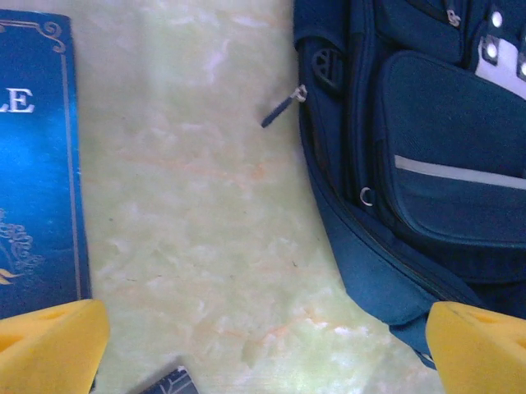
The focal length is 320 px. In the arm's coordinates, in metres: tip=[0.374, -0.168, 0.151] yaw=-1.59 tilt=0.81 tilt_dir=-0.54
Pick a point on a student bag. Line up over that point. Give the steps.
Student bag: pixel (427, 164)
Going straight down, the gripper lands at: (174, 271)
Error right in the image ≈ 0.176 m
Error up in the image ≈ 0.081 m
Image right, in the arm's axes = (cos(yaw), sin(yaw)) = (cos(-1.59), sin(-1.59)) = (-0.019, -1.000)
Image up, in the arm's axes = (-sin(yaw), cos(yaw)) = (1.000, -0.019)
Move = error right × image right + error up × image up = 0.176 × (-0.019, -1.000) + 0.081 × (1.000, -0.019) = (0.078, -0.178) m
Goal = tip + move = (0.374, -0.168) + (0.078, -0.178) = (0.452, -0.346) m
Distance to move = √(0.078² + (-0.178)²) = 0.194 m
Already lined up (within 0.02 m)? 0.194 ≥ 0.02, so no
